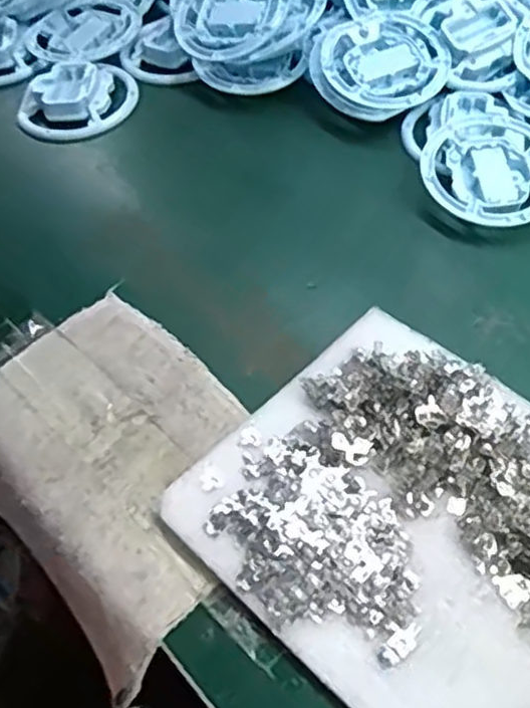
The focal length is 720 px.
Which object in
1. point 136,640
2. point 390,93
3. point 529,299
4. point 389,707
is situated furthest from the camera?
point 390,93

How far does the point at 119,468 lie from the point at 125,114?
0.363 meters

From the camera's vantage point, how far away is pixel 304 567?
1.241 ft

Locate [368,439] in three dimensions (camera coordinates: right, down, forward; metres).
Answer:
(0.060, 0.048, 0.412)

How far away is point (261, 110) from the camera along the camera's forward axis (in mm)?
639

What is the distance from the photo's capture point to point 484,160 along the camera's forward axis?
0.535 m

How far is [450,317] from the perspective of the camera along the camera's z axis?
475mm

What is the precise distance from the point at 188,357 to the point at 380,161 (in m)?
0.231

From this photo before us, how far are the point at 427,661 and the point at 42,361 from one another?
0.302 meters

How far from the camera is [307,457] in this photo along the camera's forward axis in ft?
1.355

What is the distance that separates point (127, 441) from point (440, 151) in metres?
0.313

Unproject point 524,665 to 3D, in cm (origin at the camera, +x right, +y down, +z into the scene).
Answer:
(12.3, 14.6, 34.4)

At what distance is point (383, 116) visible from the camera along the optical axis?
0.586 meters

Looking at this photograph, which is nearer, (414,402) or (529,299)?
(414,402)

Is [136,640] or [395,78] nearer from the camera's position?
[136,640]

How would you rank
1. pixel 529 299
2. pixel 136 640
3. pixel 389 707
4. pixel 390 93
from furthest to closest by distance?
1. pixel 390 93
2. pixel 529 299
3. pixel 136 640
4. pixel 389 707

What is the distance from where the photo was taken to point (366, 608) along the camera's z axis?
0.367 m

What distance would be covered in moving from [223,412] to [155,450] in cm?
4.5

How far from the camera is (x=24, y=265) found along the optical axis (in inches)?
21.75

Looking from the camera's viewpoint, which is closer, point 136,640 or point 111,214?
point 136,640

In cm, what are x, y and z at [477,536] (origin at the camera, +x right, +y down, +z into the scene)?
(11.2, 9.5, 37.9)

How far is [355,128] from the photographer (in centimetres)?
60.1

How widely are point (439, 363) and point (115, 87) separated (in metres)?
0.425
